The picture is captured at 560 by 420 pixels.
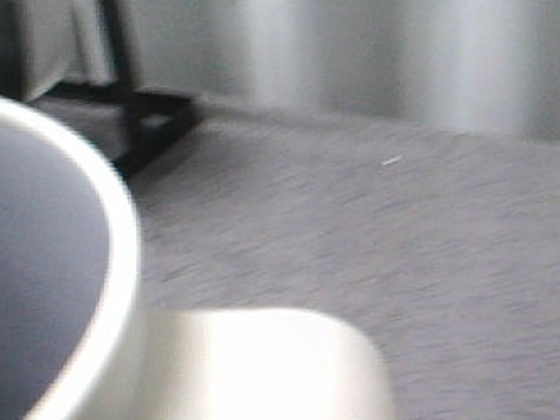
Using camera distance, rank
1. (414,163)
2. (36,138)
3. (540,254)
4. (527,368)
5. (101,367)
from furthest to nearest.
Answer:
1. (414,163)
2. (540,254)
3. (527,368)
4. (36,138)
5. (101,367)

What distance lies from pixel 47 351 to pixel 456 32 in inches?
15.65

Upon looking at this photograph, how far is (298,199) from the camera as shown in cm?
39.7

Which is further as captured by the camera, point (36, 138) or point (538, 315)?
point (538, 315)

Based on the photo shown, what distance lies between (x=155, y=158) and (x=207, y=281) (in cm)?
12.6

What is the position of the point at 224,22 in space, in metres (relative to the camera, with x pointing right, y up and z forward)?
(-0.033, 0.112, 0.512)

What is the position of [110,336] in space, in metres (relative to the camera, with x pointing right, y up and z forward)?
(-0.013, -0.010, 0.066)

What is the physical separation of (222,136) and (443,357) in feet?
0.735

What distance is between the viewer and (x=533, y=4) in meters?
0.442

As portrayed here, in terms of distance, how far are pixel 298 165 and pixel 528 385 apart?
19.4cm

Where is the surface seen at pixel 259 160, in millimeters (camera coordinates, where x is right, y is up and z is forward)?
(-10, 26, 438)

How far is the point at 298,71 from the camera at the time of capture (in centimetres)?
51.0

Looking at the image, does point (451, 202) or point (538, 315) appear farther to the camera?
point (451, 202)

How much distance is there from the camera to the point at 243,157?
442 mm

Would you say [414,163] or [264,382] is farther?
[414,163]

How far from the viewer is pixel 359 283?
331 mm

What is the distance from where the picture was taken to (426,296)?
0.318m

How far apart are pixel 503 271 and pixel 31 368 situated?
25.1cm

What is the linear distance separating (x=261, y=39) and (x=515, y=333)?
27.9cm

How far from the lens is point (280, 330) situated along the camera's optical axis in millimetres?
78

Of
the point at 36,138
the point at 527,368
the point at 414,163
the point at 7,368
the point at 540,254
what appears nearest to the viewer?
the point at 36,138

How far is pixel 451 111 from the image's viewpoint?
1.585 ft

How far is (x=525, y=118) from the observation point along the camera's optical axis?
18.40 inches
